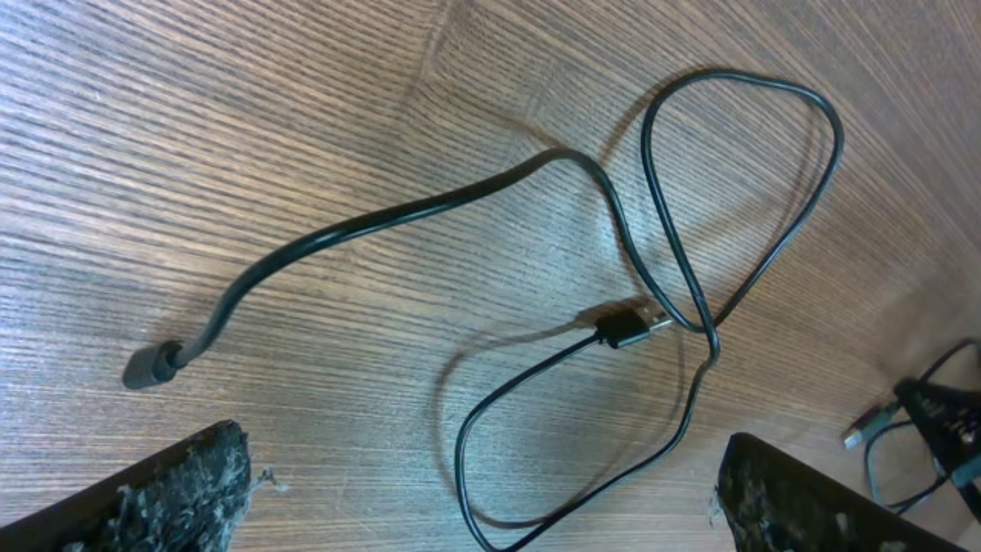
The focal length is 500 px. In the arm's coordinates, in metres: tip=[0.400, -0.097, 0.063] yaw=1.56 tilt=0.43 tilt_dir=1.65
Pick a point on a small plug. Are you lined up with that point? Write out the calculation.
Small plug: at (150, 368)
Spot straight below the gripper: (387, 292)
Gap right in the image ≈ -0.068 m
Gap up in the image ≈ -0.011 m
Image right, in the arm's axes = (cos(yaw), sin(yaw)) = (cos(1.56), sin(1.56)) = (0.011, 1.000)
Image up, in the arm's axes = (-sin(yaw), cos(yaw)) = (-1.000, 0.011)
Move = gap right × image right + gap up × image up = -0.068 × (0.011, 1.000) + (-0.011) × (-1.000, 0.011) = (0.010, -0.068) m
Goal = tip + move = (0.400, -0.097) + (0.010, -0.068) = (0.410, -0.165) m
Distance to move = √(0.010² + (-0.068)²) = 0.069 m
Lined up (within 0.02 m)? 0.069 ≥ 0.02, so no
